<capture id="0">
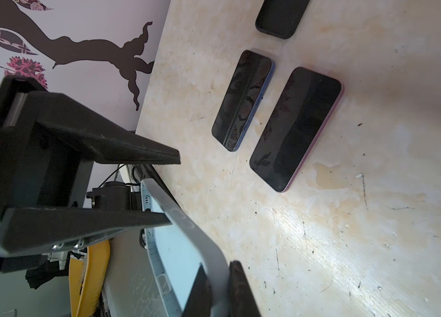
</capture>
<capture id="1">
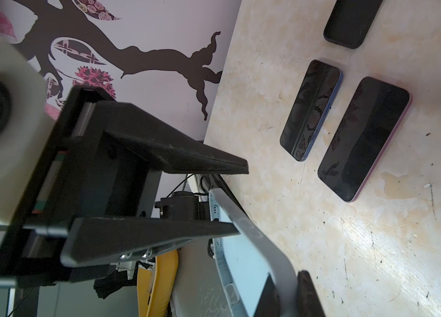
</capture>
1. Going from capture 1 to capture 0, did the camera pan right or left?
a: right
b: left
a: right
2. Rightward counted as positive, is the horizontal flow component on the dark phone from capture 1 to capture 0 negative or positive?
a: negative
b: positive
a: negative
